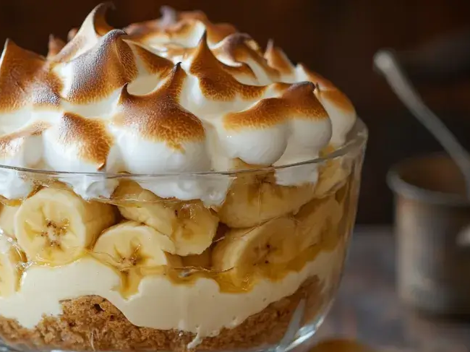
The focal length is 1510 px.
How long is the sliced banana at 168,217? Answer in a sentence.
Answer:
It's about 3.9 centimetres long.
closer one? the metal cup at 469,233 / the crushed wafer crust at 132,337
Answer in a sentence.
Answer:
The crushed wafer crust is in front.
